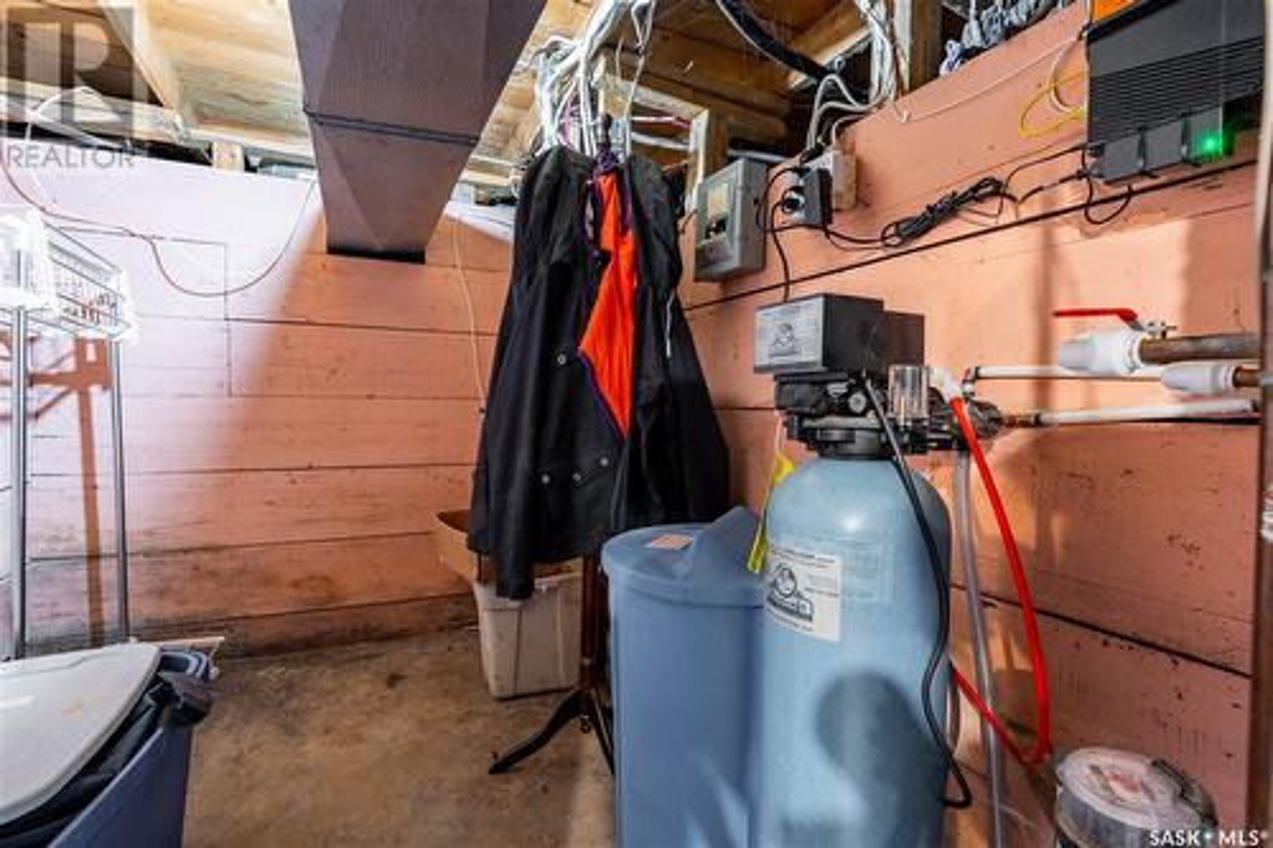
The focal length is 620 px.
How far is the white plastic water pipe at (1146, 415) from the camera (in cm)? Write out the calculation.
Edge pixels: (1001, 417), (1261, 408)
Actual size ≈ 30.2 cm
Size in pixels = sqrt((1261 - 1001)^2 + (417 - 408)^2) = 260 px
Depth = focal length * actual size / size in pixels = 620 * 30.2 / 260 = 72.0 cm
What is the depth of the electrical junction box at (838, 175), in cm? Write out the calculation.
Edge pixels: (833, 146), (833, 211)
Actual size ≈ 12.3 cm
Size in pixels = 211 - 146 = 65 px
Depth = focal length * actual size / size in pixels = 620 * 12.3 / 65 = 117.3 cm
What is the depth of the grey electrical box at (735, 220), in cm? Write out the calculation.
Edge pixels: (735, 159), (729, 279)
Actual size ≈ 27.7 cm
Size in pixels = sqrt((735 - 729)^2 + (279 - 159)^2) = 120 px
Depth = focal length * actual size / size in pixels = 620 * 27.7 / 120 = 143.1 cm
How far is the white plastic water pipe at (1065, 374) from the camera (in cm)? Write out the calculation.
Edge pixels: (963, 374), (1161, 372)
Actual size ≈ 26.2 cm
Size in pixels = sqrt((1161 - 963)^2 + (374 - 372)^2) = 198 px
Depth = focal length * actual size / size in pixels = 620 * 26.2 / 198 = 82.0 cm
